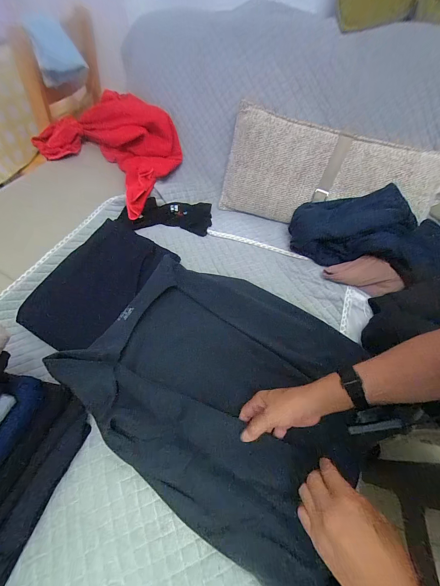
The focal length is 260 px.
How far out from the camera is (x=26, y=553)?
38.9 centimetres

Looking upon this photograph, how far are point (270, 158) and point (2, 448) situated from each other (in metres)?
0.90

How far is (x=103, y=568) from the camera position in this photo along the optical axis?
38.0 centimetres

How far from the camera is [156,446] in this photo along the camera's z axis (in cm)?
45.6

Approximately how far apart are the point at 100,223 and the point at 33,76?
50.6 centimetres

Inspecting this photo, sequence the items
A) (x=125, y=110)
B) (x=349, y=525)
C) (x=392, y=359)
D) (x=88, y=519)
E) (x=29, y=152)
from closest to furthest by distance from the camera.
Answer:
(x=349, y=525)
(x=392, y=359)
(x=88, y=519)
(x=125, y=110)
(x=29, y=152)

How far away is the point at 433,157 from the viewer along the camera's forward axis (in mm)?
733

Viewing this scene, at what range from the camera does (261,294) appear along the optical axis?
2.166ft

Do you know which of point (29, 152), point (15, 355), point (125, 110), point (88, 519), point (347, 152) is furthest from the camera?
point (29, 152)

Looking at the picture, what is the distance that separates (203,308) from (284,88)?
73.4 centimetres

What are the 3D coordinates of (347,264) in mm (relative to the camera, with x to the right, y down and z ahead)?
(334, -74, 671)

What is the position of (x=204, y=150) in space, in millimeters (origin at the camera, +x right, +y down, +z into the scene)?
(-57, -511, 918)

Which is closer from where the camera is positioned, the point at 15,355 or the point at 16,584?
the point at 16,584

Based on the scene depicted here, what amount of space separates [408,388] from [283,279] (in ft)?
1.33

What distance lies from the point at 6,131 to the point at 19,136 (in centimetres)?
5.2

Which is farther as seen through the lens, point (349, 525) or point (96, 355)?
point (96, 355)

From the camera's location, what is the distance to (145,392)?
500 mm

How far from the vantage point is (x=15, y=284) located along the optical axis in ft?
2.11

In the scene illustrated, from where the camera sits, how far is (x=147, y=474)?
430mm

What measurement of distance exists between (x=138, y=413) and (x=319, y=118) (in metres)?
0.95

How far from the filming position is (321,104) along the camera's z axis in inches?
31.23

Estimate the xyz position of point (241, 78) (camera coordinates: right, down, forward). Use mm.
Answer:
(68, -688, 821)

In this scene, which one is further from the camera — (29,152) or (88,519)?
(29,152)
